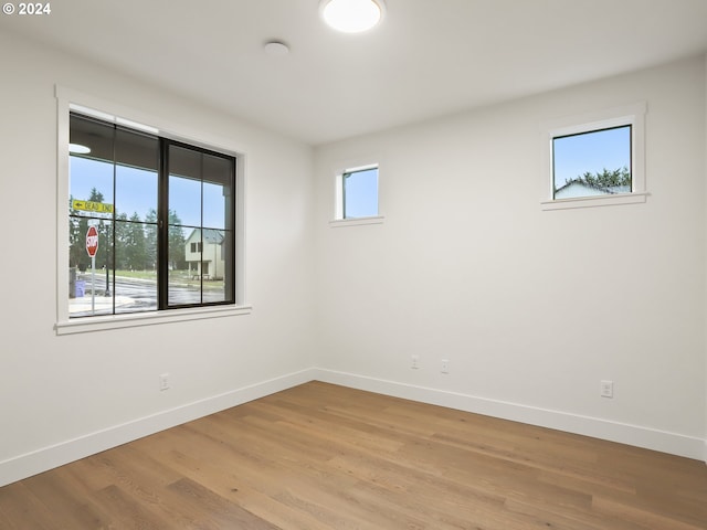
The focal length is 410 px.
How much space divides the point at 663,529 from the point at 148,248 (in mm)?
3822

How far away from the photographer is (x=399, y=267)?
425 centimetres

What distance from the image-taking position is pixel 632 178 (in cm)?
311

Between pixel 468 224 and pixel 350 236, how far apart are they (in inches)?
53.7

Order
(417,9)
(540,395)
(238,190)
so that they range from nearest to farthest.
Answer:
1. (417,9)
2. (540,395)
3. (238,190)

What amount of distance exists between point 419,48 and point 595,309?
93.0 inches

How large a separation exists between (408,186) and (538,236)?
1362mm

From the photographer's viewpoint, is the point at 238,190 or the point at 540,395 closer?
the point at 540,395

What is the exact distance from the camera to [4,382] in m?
2.50

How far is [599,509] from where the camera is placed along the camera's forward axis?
2230mm

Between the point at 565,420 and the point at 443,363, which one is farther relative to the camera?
the point at 443,363

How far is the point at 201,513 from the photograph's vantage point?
219cm

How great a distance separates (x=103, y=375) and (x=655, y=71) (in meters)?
4.58

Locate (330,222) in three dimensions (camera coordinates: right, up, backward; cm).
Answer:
(-26, 49, -478)

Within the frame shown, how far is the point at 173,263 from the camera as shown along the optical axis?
3607 mm

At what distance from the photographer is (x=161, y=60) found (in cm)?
289

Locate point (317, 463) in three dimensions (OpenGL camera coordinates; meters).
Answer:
(-0.24, -1.34, -2.78)

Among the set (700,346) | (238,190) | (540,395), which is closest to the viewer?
(700,346)

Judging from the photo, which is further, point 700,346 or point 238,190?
point 238,190

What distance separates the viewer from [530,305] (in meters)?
3.50

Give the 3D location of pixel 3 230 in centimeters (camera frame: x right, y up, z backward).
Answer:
(-214, 21, -251)

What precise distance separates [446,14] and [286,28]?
0.96 metres

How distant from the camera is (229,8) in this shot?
7.64ft
